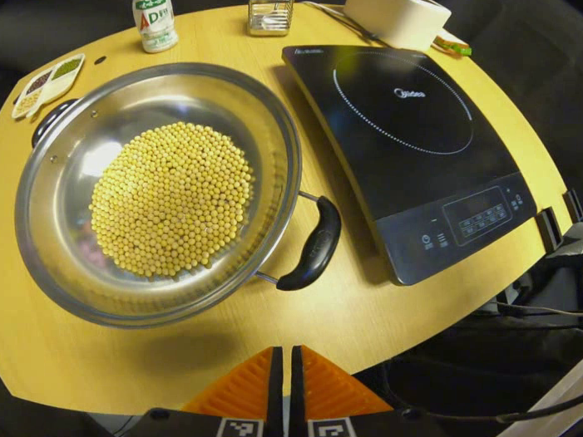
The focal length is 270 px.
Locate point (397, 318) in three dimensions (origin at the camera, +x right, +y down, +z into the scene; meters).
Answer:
(0.114, 0.119, 0.249)

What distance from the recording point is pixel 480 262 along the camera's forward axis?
28.0 cm

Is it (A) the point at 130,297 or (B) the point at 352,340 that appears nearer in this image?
(A) the point at 130,297

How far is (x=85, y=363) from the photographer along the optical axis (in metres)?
0.19

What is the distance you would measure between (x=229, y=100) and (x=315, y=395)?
0.28m

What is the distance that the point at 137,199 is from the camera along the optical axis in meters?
0.24

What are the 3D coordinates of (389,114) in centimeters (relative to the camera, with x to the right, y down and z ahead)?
(11.2, -13.5, 26.8)

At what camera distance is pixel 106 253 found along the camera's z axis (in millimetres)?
213

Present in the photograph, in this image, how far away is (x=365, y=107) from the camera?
0.27 meters

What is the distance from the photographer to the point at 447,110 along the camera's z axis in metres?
0.28

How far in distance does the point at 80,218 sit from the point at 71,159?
3.09 inches

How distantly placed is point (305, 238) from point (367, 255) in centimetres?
6.8

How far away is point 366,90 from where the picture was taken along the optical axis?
0.28 metres

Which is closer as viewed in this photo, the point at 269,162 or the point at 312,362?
the point at 312,362

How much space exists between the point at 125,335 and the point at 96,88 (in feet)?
0.97

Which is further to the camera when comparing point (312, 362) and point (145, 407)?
point (145, 407)

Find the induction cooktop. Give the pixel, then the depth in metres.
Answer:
[408, 149], 0.255 metres

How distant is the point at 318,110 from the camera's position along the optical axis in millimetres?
261
